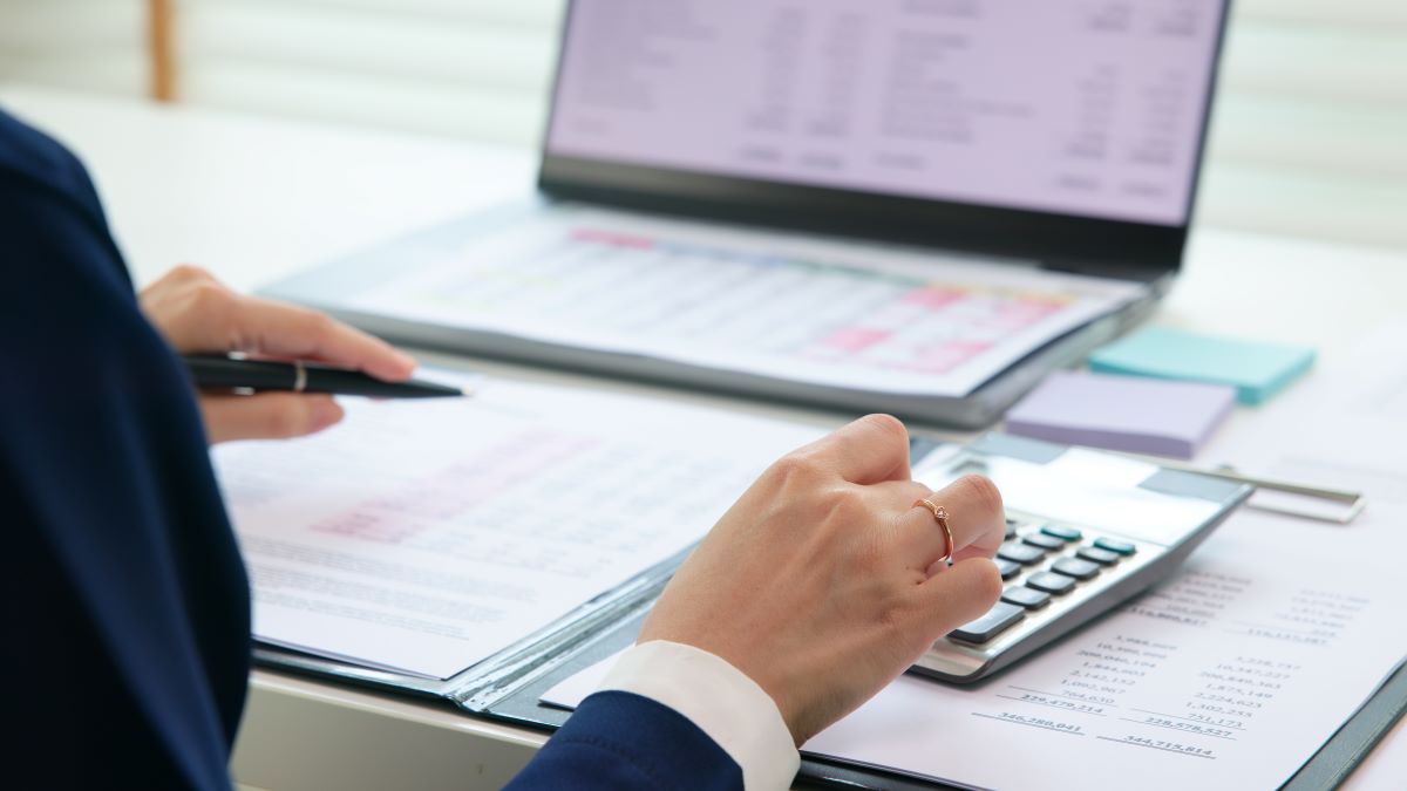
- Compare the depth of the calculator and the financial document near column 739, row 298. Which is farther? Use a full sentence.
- In terms of distance to the camera, between the calculator and the financial document near column 739, row 298 the larger belongs to the financial document.
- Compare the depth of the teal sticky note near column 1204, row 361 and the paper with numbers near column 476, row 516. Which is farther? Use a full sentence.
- In terms of distance to the camera, between the teal sticky note near column 1204, row 361 and the paper with numbers near column 476, row 516 the larger belongs to the teal sticky note.
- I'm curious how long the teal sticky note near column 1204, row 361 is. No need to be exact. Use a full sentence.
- The length of the teal sticky note near column 1204, row 361 is about 8 cm.
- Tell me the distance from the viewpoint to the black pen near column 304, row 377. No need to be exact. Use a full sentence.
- Measured from the camera, the black pen near column 304, row 377 is 92 cm away.
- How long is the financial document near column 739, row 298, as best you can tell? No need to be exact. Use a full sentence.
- Measured along its longest side, the financial document near column 739, row 298 is about 31 cm.
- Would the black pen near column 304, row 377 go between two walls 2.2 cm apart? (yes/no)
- yes
